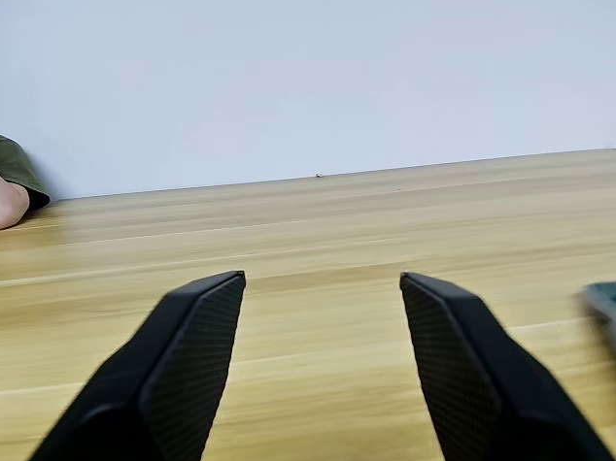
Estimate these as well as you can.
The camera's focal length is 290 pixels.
Checking: how far is the spot at pixel 13,386 from my camera right now? Round it. Say it as you would aloud.
Answer:
twenty-one centimetres
which of the spot at pixel 1,360 and the spot at pixel 451,184 does the camera see from farther away
Answer:
the spot at pixel 451,184
Measured from the camera, is the spot at pixel 223,204 farther than the spot at pixel 201,232? Write 1 for yes and 0 for no.
Answer:
1
Estimate depth: the spot at pixel 465,240. Round it. Say it as you would aloud.
Answer:
thirty-eight centimetres
distance from camera to the spot at pixel 270,241? Round it. Say it as you would aloud.
Answer:
forty-two centimetres
Checking: how far is the spot at pixel 451,184 from the spot at pixel 465,240? Round it. Say it as you would aloud.
Answer:
twenty-seven centimetres
how far apart the spot at pixel 13,386 and the spot at pixel 201,232
Round it. Say it as you would aloud.
Answer:
twenty-eight centimetres
